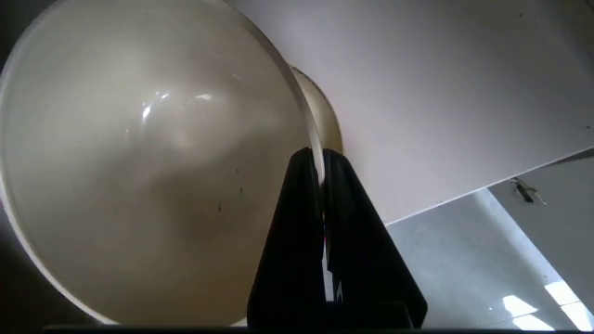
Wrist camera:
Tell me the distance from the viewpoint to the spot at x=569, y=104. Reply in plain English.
The spot at x=569, y=104 sits 16.4 cm from the camera.
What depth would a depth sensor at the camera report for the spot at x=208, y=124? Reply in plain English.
From where the picture was taken, the spot at x=208, y=124 is about 18.8 cm away.
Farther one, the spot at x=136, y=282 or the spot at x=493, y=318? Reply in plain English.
In terms of distance to the camera, between the spot at x=136, y=282 and the spot at x=493, y=318 the larger belongs to the spot at x=493, y=318.
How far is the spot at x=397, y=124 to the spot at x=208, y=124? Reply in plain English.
Taking depth into account, the spot at x=397, y=124 and the spot at x=208, y=124 are 11.9 cm apart.
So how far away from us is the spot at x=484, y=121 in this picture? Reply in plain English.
The camera is separated from the spot at x=484, y=121 by 17.8 cm.
